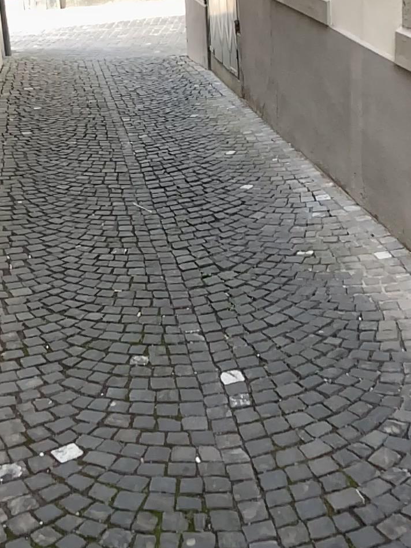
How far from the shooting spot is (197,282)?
4066 millimetres

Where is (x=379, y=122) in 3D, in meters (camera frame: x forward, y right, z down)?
(4.37, 0.84, -0.73)

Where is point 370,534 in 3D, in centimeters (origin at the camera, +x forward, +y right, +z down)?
(247, 44, 68)

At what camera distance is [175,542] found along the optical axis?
8.16 ft

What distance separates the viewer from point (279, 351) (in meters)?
3.44

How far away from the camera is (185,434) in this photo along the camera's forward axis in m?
2.97

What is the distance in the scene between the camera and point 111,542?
2485 mm

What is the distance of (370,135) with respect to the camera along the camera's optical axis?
14.9ft

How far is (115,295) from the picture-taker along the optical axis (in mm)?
3961

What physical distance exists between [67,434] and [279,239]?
1847mm

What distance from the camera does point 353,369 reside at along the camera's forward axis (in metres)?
3.27

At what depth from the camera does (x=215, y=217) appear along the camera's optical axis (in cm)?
483

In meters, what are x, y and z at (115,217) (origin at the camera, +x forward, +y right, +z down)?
(4.87, -0.48, -0.30)
